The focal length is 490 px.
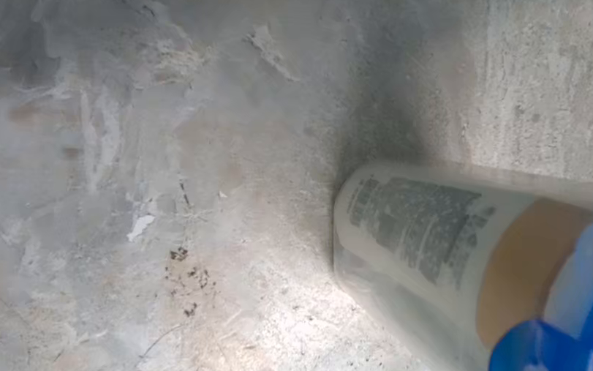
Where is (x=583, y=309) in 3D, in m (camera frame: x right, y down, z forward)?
(0.062, 0.025, 0.096)

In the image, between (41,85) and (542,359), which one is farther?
(41,85)

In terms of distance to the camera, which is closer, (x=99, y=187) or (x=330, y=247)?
(x=99, y=187)

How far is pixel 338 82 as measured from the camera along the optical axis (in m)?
0.213

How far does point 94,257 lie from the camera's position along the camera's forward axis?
0.193 meters

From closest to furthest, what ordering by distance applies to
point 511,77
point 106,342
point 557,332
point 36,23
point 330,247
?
1. point 557,332
2. point 36,23
3. point 106,342
4. point 330,247
5. point 511,77

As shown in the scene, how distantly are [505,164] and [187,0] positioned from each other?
17.0cm

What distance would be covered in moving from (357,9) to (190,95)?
77 millimetres

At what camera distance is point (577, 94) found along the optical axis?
0.856ft

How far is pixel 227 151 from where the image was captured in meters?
0.202

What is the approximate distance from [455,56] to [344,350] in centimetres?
14.3

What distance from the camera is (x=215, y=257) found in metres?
0.207

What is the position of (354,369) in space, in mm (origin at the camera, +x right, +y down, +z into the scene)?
(30, 86, 238)

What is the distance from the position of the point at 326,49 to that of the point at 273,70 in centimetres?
2.4

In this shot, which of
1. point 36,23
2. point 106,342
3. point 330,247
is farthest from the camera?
point 330,247

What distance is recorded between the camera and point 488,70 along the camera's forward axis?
9.36 inches

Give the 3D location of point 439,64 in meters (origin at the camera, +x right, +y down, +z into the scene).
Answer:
(0.069, -0.053, 0.228)

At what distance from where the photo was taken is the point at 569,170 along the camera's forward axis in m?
0.267

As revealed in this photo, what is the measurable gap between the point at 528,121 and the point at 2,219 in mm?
237

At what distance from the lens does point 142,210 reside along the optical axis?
196 millimetres

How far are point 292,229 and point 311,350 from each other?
5.6 centimetres

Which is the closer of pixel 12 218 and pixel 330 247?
pixel 12 218

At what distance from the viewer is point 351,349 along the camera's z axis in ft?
0.772
